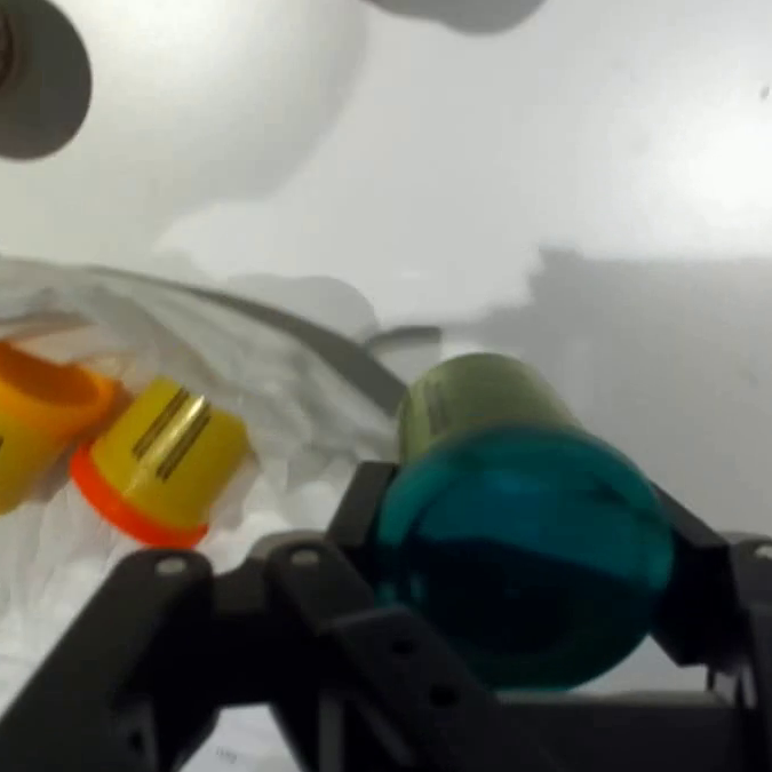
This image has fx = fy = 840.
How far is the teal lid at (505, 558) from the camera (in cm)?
13.4
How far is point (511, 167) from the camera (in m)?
0.267
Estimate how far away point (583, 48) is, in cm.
25.5
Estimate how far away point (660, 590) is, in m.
0.135
